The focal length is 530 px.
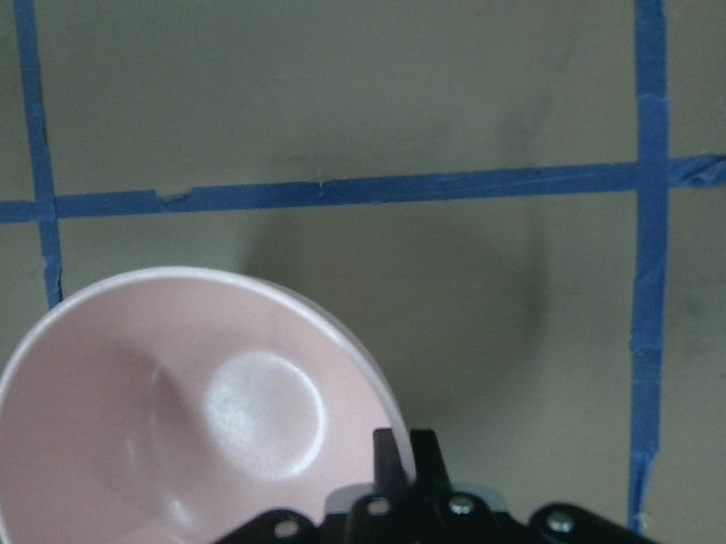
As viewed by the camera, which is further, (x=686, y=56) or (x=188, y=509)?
(x=188, y=509)

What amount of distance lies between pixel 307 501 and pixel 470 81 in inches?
6.75

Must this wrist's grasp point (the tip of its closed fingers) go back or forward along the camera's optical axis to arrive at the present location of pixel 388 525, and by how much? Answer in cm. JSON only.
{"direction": "back", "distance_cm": 5.3}

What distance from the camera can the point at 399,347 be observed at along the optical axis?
20.7 cm

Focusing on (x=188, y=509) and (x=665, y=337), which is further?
(x=188, y=509)

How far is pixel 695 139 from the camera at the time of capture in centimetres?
17.7

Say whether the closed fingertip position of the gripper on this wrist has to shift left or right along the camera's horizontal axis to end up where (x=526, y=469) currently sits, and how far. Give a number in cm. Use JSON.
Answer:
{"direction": "right", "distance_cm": 5.1}

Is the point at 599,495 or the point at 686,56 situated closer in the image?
the point at 686,56

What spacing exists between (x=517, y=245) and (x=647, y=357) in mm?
61

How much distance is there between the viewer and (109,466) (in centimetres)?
19.5

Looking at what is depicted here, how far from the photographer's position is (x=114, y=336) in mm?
179

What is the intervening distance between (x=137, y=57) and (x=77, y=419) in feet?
0.46

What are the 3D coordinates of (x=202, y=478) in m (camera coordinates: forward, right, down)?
(0.213, -0.065, 0.083)

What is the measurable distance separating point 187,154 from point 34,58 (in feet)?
0.26

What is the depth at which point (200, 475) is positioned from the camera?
8.39 inches

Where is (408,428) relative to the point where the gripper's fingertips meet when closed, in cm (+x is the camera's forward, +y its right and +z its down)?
(5.0, 0.6, 0.4)

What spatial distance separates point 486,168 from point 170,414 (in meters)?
0.15

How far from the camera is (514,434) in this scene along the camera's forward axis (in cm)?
20.3

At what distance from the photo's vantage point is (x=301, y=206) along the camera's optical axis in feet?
0.68

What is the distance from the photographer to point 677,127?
17.7cm

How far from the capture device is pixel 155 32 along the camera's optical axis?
8.22 inches

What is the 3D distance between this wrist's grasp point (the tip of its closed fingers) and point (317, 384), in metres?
0.06

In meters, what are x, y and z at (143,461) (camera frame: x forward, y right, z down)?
(0.205, -0.086, 0.073)

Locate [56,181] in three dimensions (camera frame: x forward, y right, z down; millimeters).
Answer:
(227, -133, -40)

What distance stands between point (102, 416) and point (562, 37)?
21.0 cm
